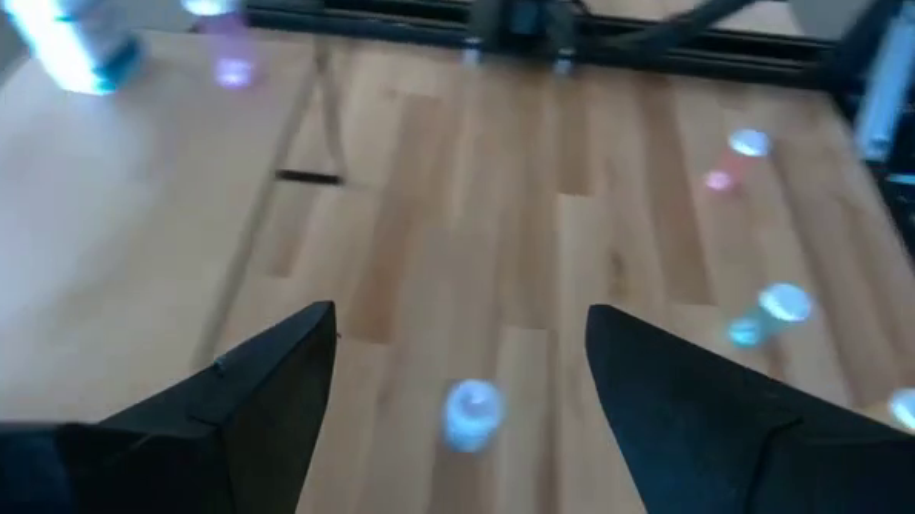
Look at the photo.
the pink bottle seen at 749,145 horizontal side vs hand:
right
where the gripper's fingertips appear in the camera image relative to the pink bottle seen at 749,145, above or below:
below
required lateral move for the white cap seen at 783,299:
right
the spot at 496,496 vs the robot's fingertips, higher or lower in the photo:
lower
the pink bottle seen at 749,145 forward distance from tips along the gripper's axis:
34.2 cm
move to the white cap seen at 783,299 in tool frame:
24.3 cm right, 10.3 cm down, 22.0 cm forward
